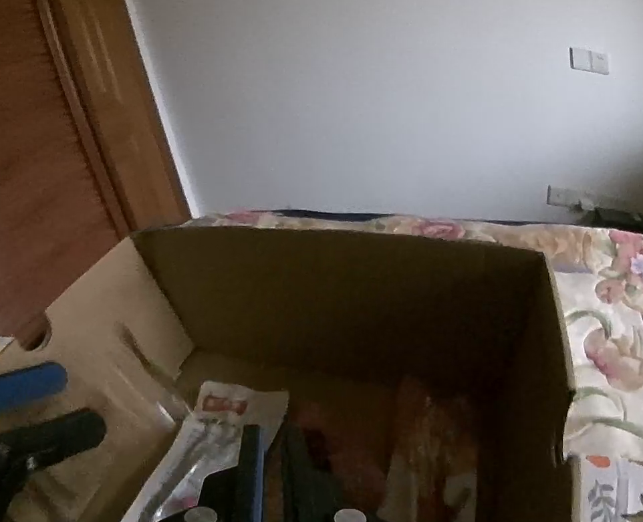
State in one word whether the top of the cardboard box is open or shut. Open
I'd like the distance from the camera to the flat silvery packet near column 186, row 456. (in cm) 24.9 centimetres
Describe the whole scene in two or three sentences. A brown cardboard box with a few plastic packets inside sits in front of a floral-patterned fabric surface. Dark gripper parts with blue edges reach in from the bottom and left of the view. Behind are a plain pale wall with switches or sockets and a brown wooden door.
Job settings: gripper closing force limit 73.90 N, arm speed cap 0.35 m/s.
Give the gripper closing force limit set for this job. The gripper closing force limit is 73.90 N.
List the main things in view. Cardboard box, plastic packets, gripper parts, floral fabric, wooden door, wall, wall switches
